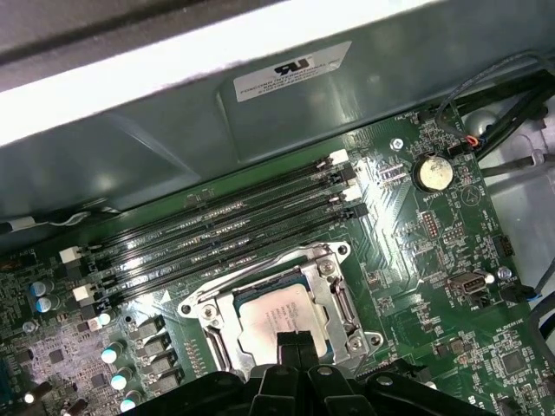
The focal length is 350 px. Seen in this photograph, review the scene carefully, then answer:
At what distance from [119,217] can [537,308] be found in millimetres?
232

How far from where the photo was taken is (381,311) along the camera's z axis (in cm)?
19.9

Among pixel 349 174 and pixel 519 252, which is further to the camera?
pixel 519 252

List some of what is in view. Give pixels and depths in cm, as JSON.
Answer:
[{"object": "cpu", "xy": [276, 320], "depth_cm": 18.7}, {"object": "green circuit board", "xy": [416, 235], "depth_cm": 20.1}]

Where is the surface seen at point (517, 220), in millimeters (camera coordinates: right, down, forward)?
(156, 6, 220)

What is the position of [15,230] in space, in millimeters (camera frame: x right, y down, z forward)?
(-110, 8, 143)

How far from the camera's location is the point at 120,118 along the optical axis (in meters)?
0.080

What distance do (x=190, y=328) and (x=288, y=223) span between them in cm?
8.0

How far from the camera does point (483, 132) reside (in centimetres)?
21.8

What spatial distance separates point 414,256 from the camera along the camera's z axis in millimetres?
201

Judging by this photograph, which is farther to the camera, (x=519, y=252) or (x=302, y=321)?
(x=519, y=252)

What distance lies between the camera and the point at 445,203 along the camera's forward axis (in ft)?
0.667

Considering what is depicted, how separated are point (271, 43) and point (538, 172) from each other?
0.245m

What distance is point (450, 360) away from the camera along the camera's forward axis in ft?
0.659

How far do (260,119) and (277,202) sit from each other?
8.0 cm

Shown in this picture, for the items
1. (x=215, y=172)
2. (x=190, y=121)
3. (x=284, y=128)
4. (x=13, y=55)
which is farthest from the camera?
(x=215, y=172)

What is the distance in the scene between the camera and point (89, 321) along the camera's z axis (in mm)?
187

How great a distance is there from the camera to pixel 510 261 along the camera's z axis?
0.205m
